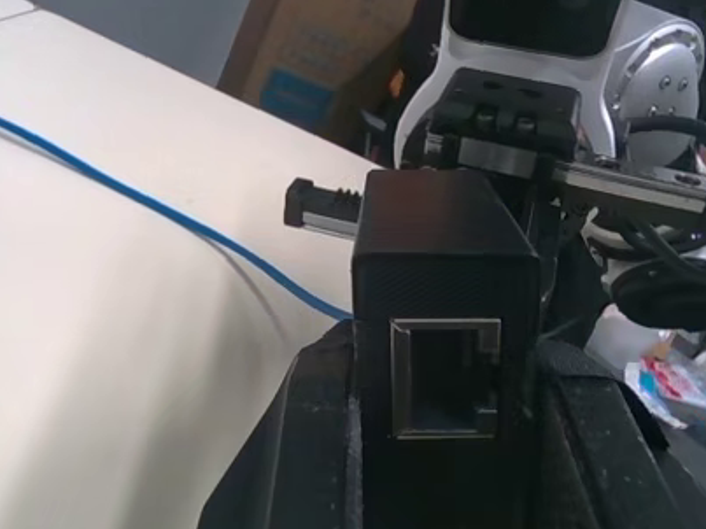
is the box located at x=445, y=447 closer than 0.15m to the camera
(yes/no)
yes
Farther one, the point at x=549, y=398 or the point at x=53, y=458? Tell me briefly.
It's the point at x=53, y=458.
depth of the point at x=402, y=491
[meters] A rough figure will do. Tell me briefly.
It's about 0.08m away.
